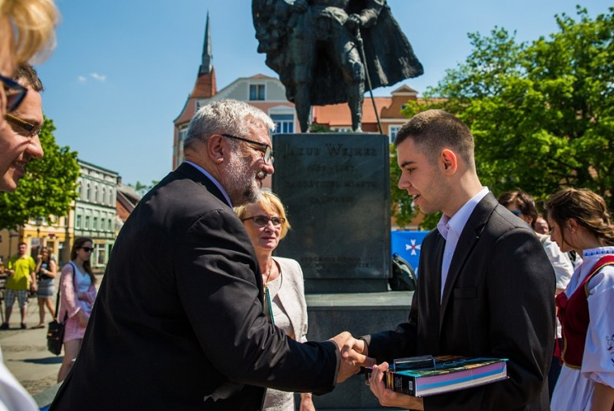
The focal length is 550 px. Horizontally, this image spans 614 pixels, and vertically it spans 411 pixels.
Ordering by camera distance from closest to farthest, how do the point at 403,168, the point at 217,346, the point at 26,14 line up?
the point at 26,14 → the point at 217,346 → the point at 403,168

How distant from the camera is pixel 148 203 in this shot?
6.77ft

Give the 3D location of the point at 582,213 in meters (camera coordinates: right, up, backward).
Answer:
(1.59, -0.04, -3.17)

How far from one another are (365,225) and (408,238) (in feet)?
16.3

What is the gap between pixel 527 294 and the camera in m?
1.87

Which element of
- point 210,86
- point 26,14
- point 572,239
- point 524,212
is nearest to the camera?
point 26,14

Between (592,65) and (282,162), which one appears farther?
(592,65)

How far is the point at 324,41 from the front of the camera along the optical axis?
7.86 metres

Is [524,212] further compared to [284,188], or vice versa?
[284,188]

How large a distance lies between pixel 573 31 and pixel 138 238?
28.8m

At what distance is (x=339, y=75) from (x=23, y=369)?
21.4 feet

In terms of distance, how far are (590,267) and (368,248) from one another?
12.1 feet

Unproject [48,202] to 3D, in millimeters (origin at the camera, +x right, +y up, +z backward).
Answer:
(-15311, 186, -33060)

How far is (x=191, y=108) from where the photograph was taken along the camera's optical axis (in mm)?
61031

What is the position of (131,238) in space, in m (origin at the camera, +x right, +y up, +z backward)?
(-0.63, -0.12, -2.00)

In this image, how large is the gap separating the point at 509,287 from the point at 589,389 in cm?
151

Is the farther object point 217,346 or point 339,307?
point 339,307

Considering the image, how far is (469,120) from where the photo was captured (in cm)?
2818

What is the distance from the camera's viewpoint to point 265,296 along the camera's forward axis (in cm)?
307

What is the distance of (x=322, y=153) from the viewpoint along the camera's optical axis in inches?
269

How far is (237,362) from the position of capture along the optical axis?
1874 millimetres

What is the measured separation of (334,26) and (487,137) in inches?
799

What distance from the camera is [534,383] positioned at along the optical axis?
1829 millimetres
